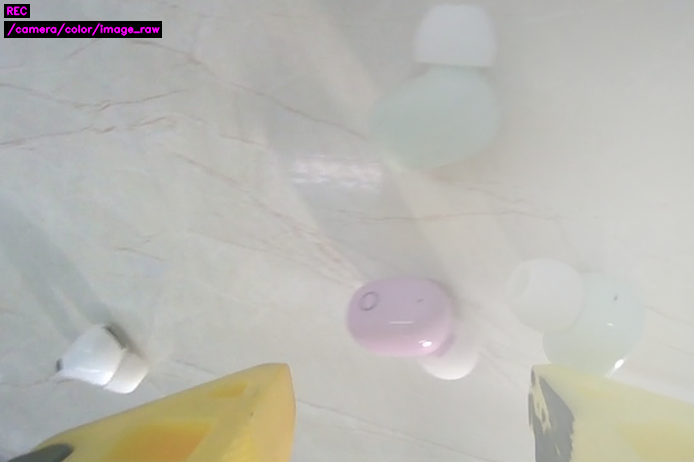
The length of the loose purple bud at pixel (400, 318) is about 2.8 centimeters.
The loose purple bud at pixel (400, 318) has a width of 1.6 centimeters.
